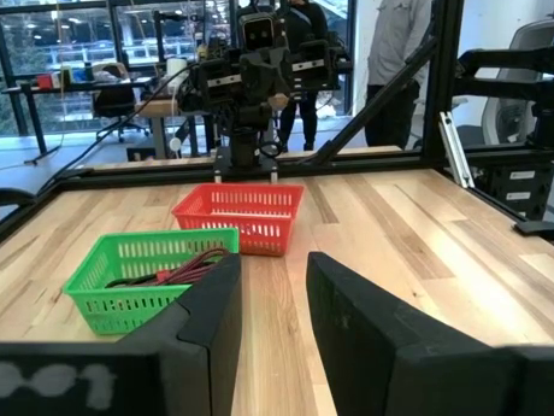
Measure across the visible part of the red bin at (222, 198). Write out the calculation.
Actual size ≈ 15.4 cm
Edges: (175, 216), (294, 220)
Size in the image = √((294 − 175)² + (220 − 216)²) = 119 px
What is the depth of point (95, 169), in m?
0.842
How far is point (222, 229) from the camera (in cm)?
42.2
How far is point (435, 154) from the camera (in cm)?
74.1
